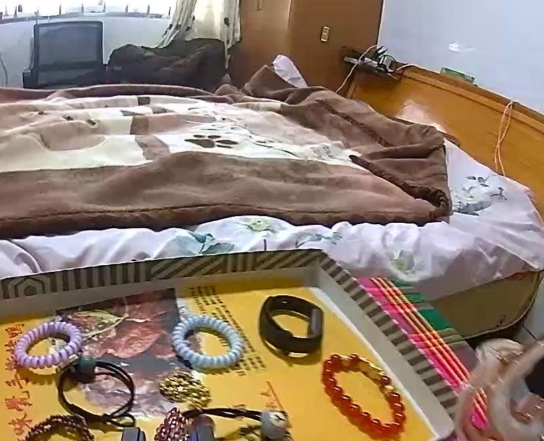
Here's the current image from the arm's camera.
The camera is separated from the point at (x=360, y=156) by 127.8 cm.
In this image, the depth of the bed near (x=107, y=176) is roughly 71.3 cm.
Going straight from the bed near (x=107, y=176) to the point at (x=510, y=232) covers 97.3 cm.
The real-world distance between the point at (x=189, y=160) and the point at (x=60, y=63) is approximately 187.6 cm.
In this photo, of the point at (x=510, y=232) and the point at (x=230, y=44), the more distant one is the point at (x=230, y=44).
